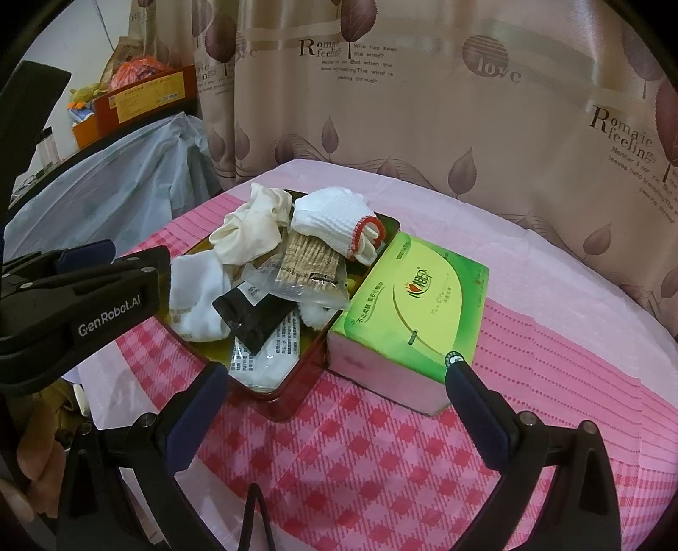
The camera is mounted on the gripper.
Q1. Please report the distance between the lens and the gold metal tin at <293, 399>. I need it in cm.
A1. I'd estimate 16.8 cm.

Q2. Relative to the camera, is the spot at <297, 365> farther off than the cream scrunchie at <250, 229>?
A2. No

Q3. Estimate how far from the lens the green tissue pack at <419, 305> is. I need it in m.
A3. 0.174 m from the camera.

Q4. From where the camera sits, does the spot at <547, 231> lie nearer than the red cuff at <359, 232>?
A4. No

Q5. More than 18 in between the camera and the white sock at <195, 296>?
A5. No

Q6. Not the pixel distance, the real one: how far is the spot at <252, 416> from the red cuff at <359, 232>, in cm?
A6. Somewhere around 16.5 cm.

